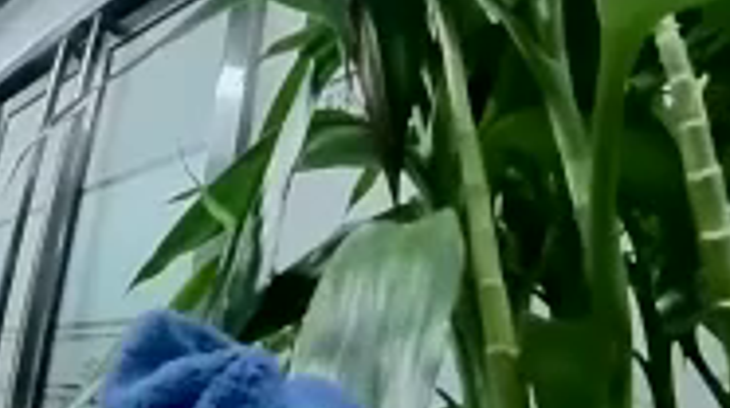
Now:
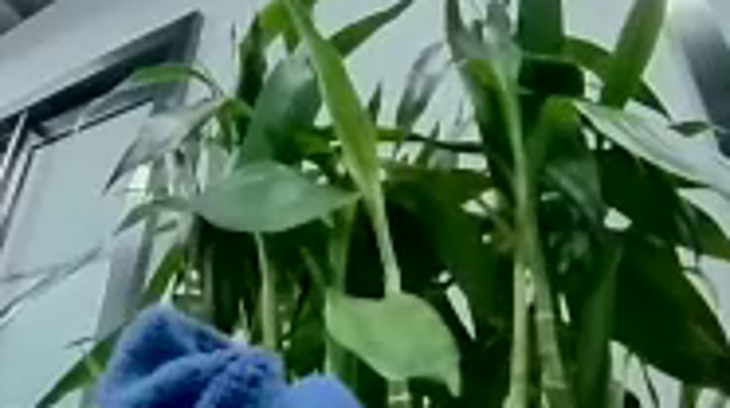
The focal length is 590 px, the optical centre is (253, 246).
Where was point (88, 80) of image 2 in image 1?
out of view
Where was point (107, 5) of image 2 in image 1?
out of view
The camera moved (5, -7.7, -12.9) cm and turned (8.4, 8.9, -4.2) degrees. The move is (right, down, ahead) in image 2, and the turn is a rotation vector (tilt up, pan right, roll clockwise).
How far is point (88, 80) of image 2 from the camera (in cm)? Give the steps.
In image 1: out of view, so can't triangulate
Depth ≈ 189.7 cm
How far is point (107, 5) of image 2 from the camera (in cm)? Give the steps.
In image 1: out of view, so can't triangulate
Depth ≈ 219.4 cm
